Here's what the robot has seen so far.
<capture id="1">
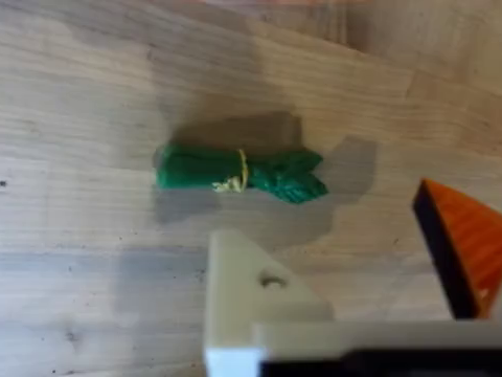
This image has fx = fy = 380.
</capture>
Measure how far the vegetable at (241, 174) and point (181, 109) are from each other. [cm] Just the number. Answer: 5.0
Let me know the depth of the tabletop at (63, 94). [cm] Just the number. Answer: 19.8
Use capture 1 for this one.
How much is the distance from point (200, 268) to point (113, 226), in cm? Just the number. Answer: 6.1
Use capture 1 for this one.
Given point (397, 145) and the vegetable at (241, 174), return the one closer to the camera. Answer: vegetable at (241, 174)
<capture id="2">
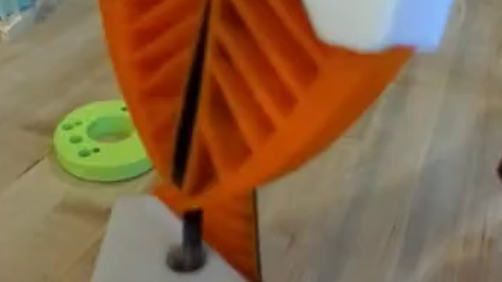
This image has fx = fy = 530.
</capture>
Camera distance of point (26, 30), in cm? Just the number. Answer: 59.9
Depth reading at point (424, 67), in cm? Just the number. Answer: 58.1
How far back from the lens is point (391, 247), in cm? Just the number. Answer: 37.5
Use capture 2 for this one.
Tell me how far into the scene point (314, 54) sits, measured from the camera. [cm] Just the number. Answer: 11.3
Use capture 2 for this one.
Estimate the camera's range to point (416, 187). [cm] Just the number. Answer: 42.6
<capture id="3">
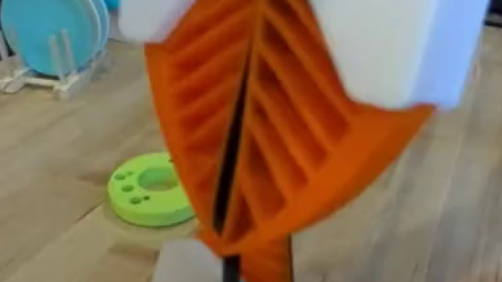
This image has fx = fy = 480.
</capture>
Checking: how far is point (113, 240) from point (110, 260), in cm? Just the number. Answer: 2.2
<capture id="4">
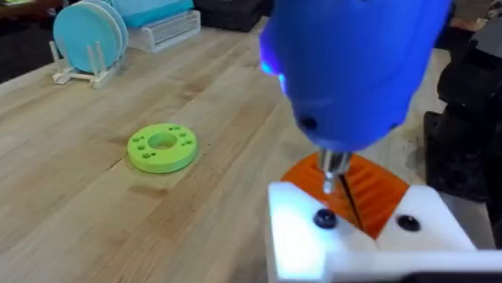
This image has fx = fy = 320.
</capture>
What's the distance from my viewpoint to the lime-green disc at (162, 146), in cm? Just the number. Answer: 44.2
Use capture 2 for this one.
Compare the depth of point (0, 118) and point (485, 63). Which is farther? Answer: point (485, 63)
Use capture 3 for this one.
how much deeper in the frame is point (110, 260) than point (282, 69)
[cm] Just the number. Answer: 25.7
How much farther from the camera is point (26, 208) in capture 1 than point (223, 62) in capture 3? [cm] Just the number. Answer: 6.7
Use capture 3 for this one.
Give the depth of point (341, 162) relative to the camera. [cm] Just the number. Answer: 11.5
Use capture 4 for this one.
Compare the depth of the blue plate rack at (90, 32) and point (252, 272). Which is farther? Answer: blue plate rack at (90, 32)
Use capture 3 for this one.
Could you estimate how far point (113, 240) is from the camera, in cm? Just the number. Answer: 39.8
